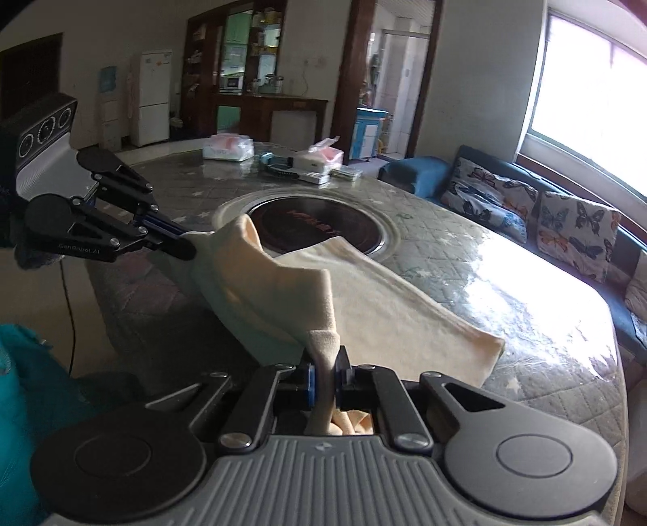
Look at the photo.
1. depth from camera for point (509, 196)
about 1.63 m
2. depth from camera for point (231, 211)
about 0.51 m
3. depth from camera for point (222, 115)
about 3.54 m
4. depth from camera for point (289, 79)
about 2.57 m
